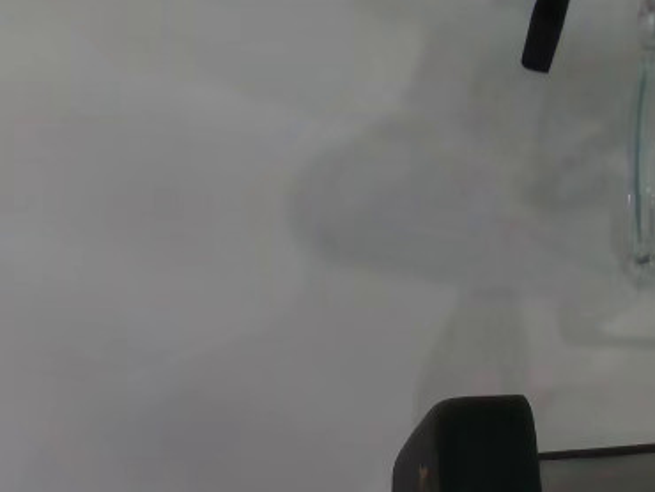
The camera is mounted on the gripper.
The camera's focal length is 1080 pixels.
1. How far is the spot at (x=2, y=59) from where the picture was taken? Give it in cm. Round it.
roughly 40 centimetres
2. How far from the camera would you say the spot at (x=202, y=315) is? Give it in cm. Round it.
roughly 34 centimetres
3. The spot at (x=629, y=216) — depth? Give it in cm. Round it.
roughly 32 centimetres
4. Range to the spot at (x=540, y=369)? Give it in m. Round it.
roughly 0.31 metres
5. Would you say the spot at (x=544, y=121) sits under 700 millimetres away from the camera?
yes
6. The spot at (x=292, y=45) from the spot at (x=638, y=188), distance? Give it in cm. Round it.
roughly 12 centimetres
